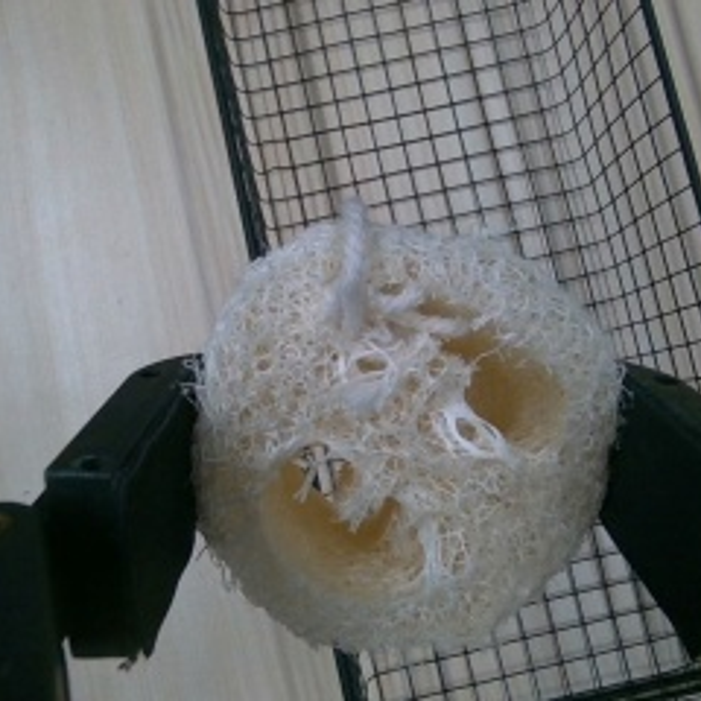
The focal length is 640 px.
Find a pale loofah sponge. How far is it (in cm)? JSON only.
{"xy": [410, 375], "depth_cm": 7.3}
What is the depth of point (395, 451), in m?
0.073
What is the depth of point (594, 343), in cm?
7.3
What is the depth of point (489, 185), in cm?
28.3
